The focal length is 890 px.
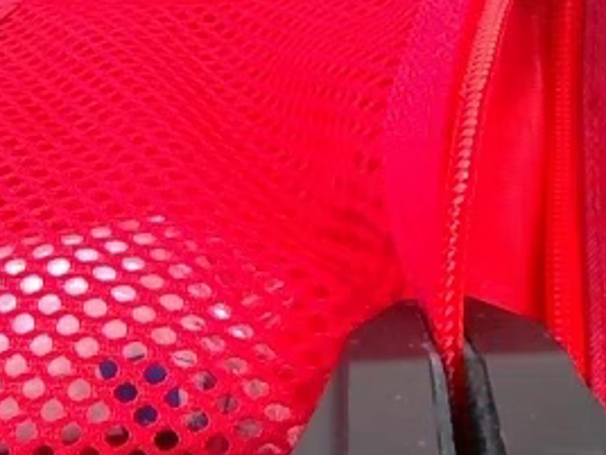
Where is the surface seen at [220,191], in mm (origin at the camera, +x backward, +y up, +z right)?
(-125, 5, -11)

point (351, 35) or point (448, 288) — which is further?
point (351, 35)

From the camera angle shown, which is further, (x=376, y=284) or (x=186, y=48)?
(x=186, y=48)

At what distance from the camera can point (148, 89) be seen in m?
0.143

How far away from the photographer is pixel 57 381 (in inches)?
4.29

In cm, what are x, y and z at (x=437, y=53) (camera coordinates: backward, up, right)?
(-12.2, 2.4, 1.9)

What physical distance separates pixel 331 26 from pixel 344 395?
0.274 ft

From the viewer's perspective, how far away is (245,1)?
0.507ft

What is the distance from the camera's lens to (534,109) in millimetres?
134

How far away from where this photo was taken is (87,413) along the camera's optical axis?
106 mm

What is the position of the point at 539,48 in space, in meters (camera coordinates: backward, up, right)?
(-0.144, 0.029, 0.039)

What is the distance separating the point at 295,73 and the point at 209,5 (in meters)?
0.029

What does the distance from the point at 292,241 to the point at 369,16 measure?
4.5 cm

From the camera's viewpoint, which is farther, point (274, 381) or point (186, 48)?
point (186, 48)

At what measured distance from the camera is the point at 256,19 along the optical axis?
0.491ft

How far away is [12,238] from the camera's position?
12.3 centimetres

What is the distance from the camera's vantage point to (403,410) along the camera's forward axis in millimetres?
70

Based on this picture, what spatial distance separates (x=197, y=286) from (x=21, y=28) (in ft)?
0.240

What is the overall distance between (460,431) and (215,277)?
0.048 meters

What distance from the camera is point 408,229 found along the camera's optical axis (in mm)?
105

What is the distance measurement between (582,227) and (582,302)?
1.3 cm
